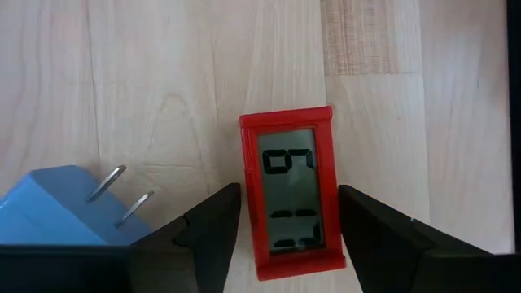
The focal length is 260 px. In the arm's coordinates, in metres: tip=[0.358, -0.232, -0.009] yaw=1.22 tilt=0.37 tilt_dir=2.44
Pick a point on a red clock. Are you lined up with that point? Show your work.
Red clock: at (297, 195)
Spot straight below the gripper: (287, 194)
Offset right in the image ≈ 0.000 m
Offset up in the image ≈ 0.002 m
Image right, in the arm's axes = (cos(yaw), sin(yaw)) = (cos(1.22), sin(1.22)) = (0.344, 0.939)
Image up, in the arm's axes = (-sin(yaw), cos(yaw)) = (-0.939, 0.344)
Move = offset right * image right + offset up * image up = 0.000 * (0.344, 0.939) + 0.002 * (-0.939, 0.344) = (-0.002, 0.001) m
Goal = tip + move = (0.358, -0.232) + (-0.002, 0.001) = (0.356, -0.231) m
Length of the move = sqrt((-0.002)^2 + 0.001^2) = 0.002 m
Lined up (within 0.02 m)? 0.002 < 0.02, so yes
